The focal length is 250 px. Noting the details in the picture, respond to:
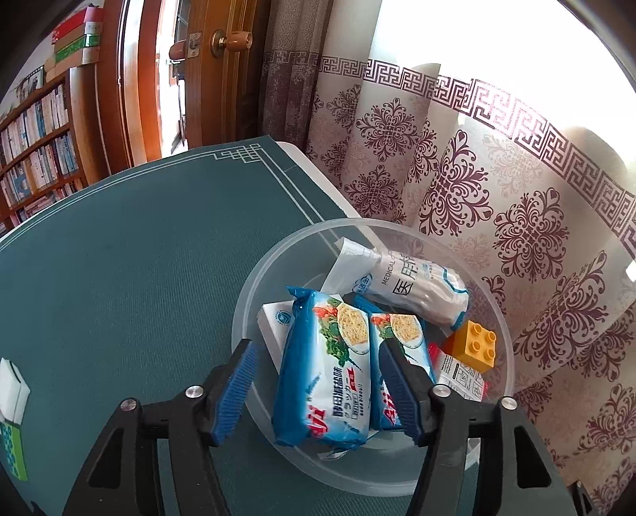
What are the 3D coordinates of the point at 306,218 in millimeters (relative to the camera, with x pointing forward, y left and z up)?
(269, 15, 68)

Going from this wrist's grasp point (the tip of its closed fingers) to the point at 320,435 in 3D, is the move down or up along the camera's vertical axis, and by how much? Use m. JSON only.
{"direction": "down", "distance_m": 0.031}

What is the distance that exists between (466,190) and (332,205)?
0.164 meters

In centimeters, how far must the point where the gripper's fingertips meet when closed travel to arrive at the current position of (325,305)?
2.1

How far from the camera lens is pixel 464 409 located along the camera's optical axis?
0.201 feet

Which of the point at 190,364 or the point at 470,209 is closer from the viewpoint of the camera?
the point at 190,364

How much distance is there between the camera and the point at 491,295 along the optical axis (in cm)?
19.5

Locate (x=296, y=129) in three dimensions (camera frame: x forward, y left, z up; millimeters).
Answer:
(655, 73, 464)

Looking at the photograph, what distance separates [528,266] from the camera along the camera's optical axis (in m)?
0.248

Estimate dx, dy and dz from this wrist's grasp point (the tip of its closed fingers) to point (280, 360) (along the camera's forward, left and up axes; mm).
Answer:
(4, 23, -12)

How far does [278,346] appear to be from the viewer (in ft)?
0.452

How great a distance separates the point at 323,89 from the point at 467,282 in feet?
1.927

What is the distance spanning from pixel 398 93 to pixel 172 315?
1.646 feet

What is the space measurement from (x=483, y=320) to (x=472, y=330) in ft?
0.169

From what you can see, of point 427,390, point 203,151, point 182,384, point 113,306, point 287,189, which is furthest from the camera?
point 203,151

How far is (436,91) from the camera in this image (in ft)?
0.844

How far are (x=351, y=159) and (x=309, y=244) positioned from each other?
0.368 m

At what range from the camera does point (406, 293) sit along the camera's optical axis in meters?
0.174

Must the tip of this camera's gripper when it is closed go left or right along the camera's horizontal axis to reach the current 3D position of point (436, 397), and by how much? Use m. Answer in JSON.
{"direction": "right", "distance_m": 0.039}

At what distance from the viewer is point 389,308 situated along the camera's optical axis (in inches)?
7.32

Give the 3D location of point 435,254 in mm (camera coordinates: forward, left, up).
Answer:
(227, -117, 25)

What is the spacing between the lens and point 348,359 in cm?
11.9

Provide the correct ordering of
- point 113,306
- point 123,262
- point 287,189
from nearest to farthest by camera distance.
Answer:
point 113,306, point 123,262, point 287,189

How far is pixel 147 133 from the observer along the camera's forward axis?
147.4 centimetres

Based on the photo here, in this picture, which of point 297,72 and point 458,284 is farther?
point 297,72

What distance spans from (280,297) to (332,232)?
7.7 centimetres

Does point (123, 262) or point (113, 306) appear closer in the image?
point (113, 306)
